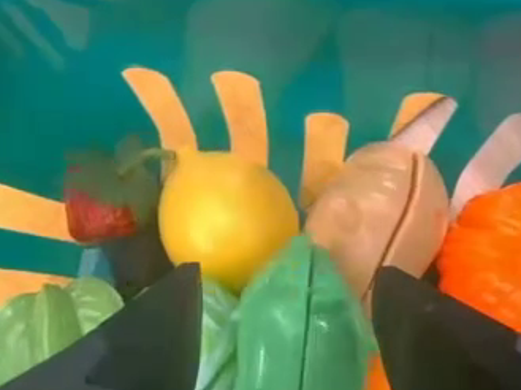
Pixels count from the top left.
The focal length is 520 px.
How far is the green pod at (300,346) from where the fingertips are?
0.4 inches.
